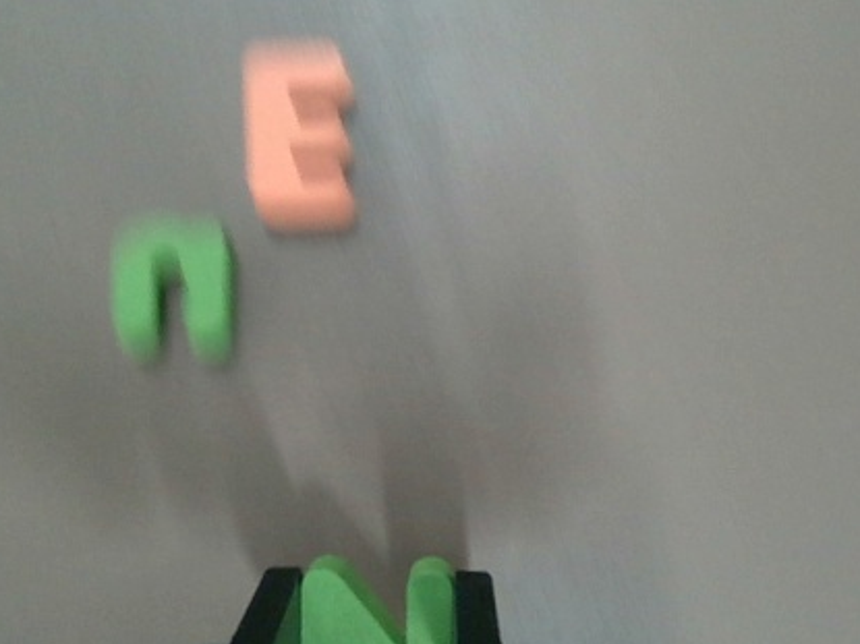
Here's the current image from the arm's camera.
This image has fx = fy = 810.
From where this photo was taken, how far away is the orange letter at <299, 85>? (in inches) Answer in JSON. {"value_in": 6.2}
wondering how long the orange letter at <299, 85> is
(in inches) Answer in JSON. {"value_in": 1.5}
What gripper opening do I need for the orange letter at <299, 85>? (in inches) Answer in JSON. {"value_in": 0.8}
